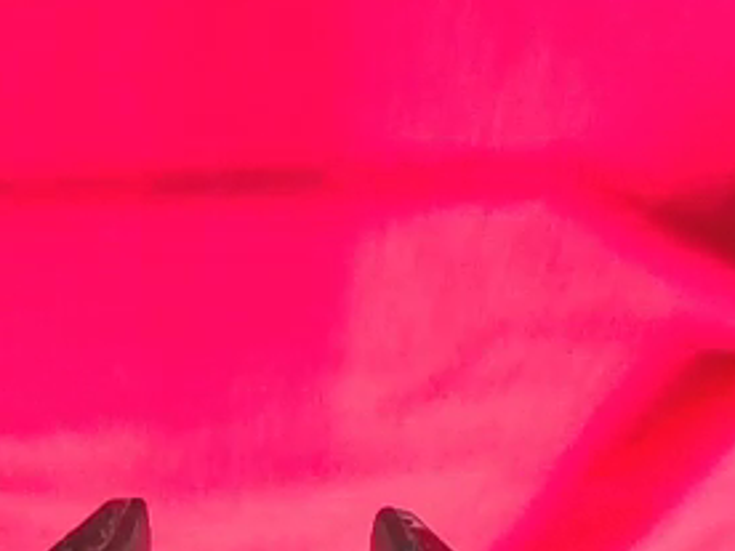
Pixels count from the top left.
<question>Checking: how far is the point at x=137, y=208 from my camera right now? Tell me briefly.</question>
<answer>Relative to the camera, the point at x=137, y=208 sits at a depth of 17.4 cm.</answer>
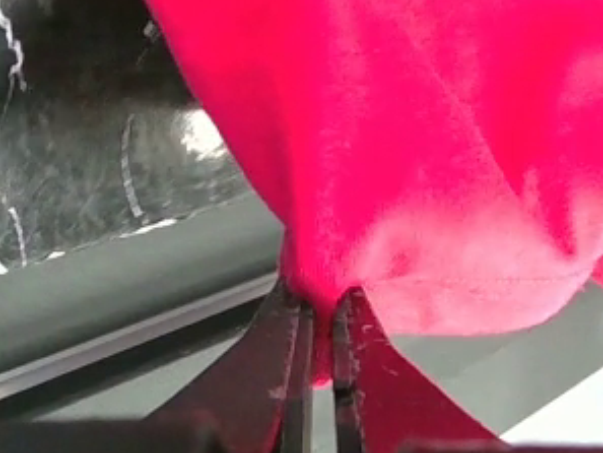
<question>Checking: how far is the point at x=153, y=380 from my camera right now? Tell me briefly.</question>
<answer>Relative to the camera, the point at x=153, y=380 sits at a depth of 22.4 cm.</answer>
